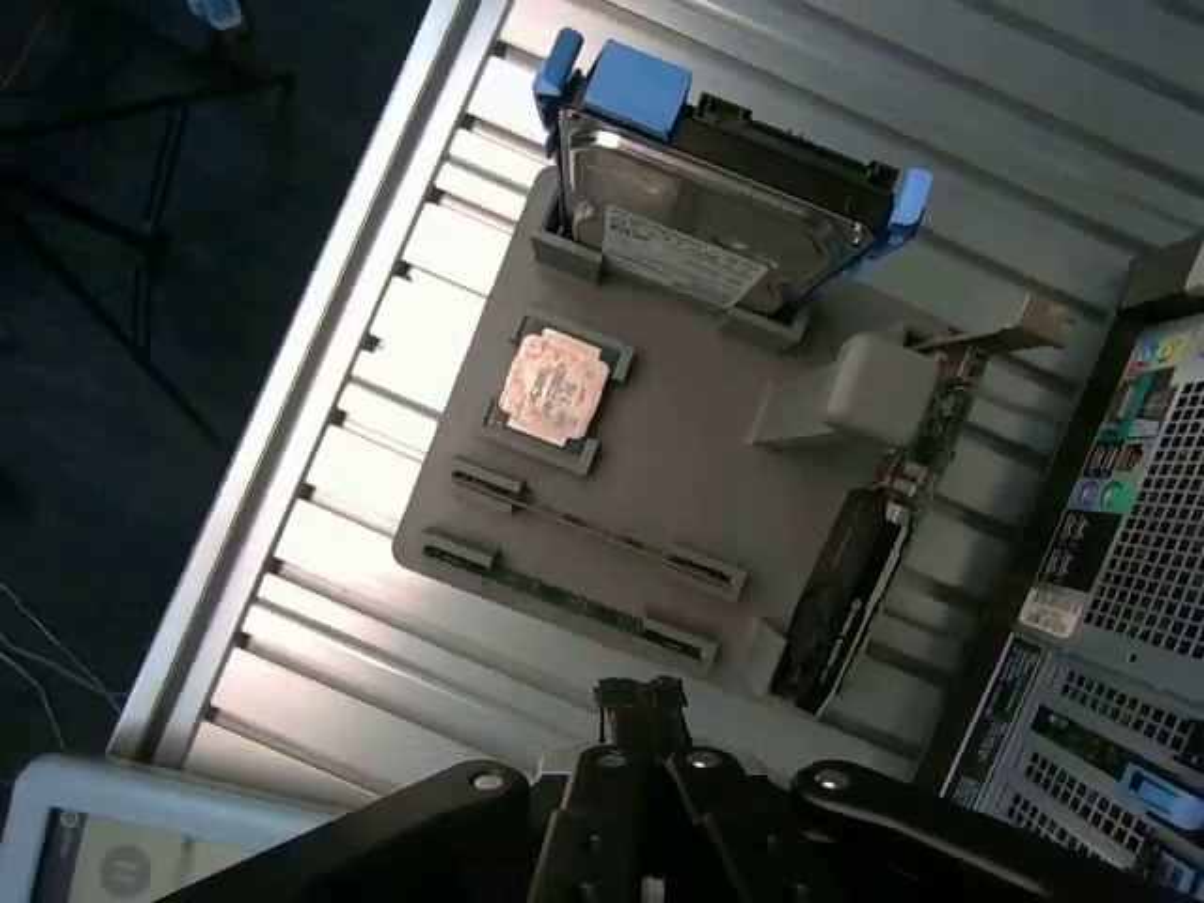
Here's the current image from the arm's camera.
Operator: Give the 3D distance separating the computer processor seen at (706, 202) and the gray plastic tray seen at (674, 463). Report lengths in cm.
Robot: The computer processor seen at (706, 202) and the gray plastic tray seen at (674, 463) are 15.2 cm apart.
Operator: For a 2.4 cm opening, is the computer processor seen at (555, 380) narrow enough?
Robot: No
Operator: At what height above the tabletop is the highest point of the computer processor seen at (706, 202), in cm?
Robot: Measured up from the tabletop, the highest point of the computer processor seen at (706, 202) is at 16.2 cm.
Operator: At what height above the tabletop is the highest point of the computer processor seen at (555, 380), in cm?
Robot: Measured up from the tabletop, the highest point of the computer processor seen at (555, 380) is at 2.0 cm.
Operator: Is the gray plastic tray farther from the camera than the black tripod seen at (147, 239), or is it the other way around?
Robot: Ranking the gray plastic tray and the black tripod seen at (147, 239) by depth, the farther comes out as the black tripod.
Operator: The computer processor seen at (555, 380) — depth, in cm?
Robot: The computer processor seen at (555, 380) appears at a camera distance of 34.4 cm.
